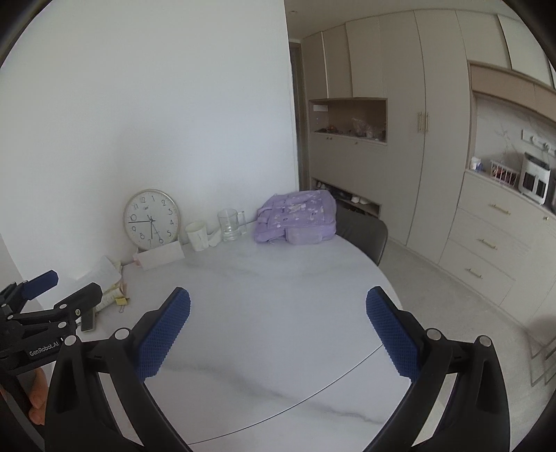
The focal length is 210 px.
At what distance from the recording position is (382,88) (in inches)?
57.49

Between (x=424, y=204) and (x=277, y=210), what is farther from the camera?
(x=424, y=204)

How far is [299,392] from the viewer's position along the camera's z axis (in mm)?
362

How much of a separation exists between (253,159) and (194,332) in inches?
29.13

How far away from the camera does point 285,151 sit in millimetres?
998

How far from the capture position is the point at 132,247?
78.6 cm

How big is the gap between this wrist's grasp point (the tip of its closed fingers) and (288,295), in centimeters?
52.2

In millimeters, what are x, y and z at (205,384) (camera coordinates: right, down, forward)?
(-166, 358, 383)

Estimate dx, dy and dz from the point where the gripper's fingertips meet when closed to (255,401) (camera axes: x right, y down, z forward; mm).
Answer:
(-47, 330, 220)

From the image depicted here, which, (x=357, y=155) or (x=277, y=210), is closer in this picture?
(x=277, y=210)

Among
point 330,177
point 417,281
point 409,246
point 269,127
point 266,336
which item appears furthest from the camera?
point 330,177

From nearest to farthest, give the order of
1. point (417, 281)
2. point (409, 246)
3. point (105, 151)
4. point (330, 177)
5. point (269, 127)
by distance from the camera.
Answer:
point (105, 151), point (269, 127), point (417, 281), point (409, 246), point (330, 177)

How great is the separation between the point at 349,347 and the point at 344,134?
238.4 centimetres

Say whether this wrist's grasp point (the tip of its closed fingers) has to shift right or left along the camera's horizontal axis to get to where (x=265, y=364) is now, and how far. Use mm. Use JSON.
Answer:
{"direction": "left", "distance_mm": 29}

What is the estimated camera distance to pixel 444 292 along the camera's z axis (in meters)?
1.336

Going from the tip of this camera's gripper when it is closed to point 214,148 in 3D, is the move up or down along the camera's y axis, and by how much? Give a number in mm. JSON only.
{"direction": "up", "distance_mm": 368}

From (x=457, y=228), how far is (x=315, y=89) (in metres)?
2.163

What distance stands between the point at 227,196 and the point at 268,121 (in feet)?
1.273

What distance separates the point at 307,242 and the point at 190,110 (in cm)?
69.6

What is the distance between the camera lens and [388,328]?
3.24 inches

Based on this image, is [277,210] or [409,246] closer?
[277,210]

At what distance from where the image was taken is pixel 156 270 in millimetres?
754

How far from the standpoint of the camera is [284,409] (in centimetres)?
32.9

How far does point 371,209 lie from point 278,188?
156.6 centimetres

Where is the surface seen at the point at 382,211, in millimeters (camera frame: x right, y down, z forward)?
(1086, -186, 2038)

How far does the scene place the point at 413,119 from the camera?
1.348 m

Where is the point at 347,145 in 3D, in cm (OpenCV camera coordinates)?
(76.8, -92.2, 214.4)
